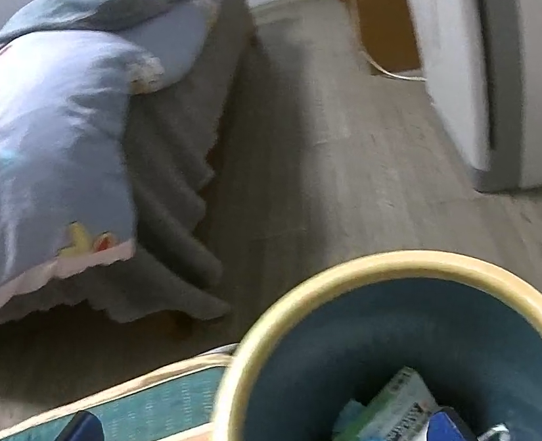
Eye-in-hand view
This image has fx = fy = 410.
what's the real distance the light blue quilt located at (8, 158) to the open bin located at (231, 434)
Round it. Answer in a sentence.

They're about 37 centimetres apart.

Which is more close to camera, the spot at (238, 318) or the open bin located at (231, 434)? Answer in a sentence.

The open bin located at (231, 434) is closer to the camera.

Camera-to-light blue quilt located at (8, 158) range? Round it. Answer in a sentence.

The camera is 38 centimetres from the light blue quilt located at (8, 158).

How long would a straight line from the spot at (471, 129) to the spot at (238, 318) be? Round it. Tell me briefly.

Somewhere around 53 centimetres.

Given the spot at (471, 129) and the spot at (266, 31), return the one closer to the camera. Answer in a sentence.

The spot at (471, 129) is closest.

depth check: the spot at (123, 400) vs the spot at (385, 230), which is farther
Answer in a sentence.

The spot at (385, 230) is the farther one.

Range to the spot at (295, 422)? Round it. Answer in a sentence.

I'd estimate 32 centimetres.

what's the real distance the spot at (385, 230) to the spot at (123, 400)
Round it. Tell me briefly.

About 53 centimetres.

